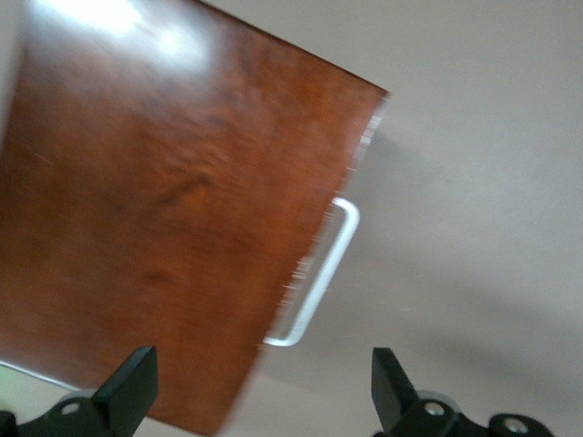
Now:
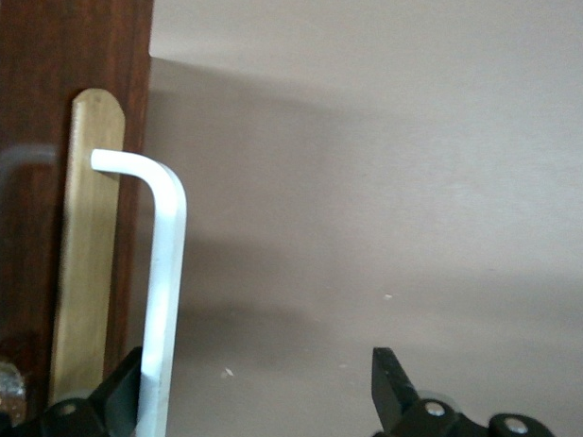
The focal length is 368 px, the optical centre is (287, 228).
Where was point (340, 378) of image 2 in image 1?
[380, 308]
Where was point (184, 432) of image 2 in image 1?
[291, 314]
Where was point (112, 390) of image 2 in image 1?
on the gripper
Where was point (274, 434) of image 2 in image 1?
[338, 325]
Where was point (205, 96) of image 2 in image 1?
[367, 145]
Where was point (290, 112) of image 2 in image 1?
[408, 170]
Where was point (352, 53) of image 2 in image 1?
[451, 150]
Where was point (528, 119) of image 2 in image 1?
[518, 213]
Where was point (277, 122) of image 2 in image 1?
[399, 172]
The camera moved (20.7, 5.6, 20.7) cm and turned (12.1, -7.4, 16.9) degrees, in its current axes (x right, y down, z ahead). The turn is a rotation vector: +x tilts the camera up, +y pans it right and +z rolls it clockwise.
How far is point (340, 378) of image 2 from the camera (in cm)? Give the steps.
Same point in image 1: (380, 308)
Lens distortion: small
Without the rotation = (380, 308) rotated by (-12.1, 7.4, -16.9) degrees = (474, 357)
Shift in x = 474 - 340 = 134 px
Pixels from centre = 474 - 287 = 187 px
Depth = (focal length * move right - pixels from centre * move ahead) / shift = (368 * 20.7 - 187 * 20.7) / 134 = (7617.6 - 3870.9) / 134 = 3746.7 / 134 = 28.0 cm
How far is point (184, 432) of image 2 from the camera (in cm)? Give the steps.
Same point in image 1: (291, 314)
Lens distortion: small
Without the rotation = (291, 314) rotated by (-12.1, 7.4, -16.9) degrees = (380, 390)
Shift in x = 380 - 184 = 196 px
Pixels from centre = 380 - 287 = 93 px
Depth = (focal length * move right - pixels from centre * move ahead) / shift = (368 * 20.7 - 93 * 20.7) / 196 = (7617.6 - 1925.1) / 196 = 5692.5 / 196 = 29.0 cm
